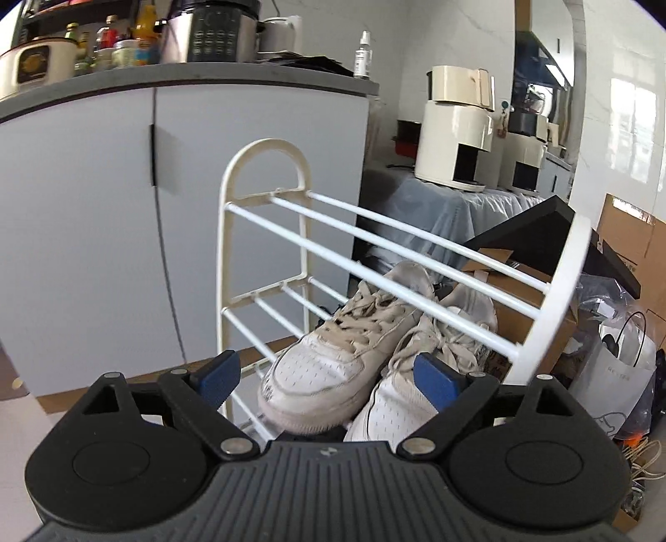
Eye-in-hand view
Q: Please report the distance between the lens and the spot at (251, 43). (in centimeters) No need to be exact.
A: ~62 centimeters
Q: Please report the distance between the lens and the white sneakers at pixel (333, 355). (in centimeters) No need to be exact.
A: ~31 centimeters
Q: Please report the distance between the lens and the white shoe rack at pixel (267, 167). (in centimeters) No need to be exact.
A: ~62 centimeters
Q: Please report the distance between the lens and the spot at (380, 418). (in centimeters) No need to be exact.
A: ~26 centimeters
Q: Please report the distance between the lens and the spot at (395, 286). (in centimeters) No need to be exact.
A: ~24 centimeters
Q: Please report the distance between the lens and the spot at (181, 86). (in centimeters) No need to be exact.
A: ~44 centimeters
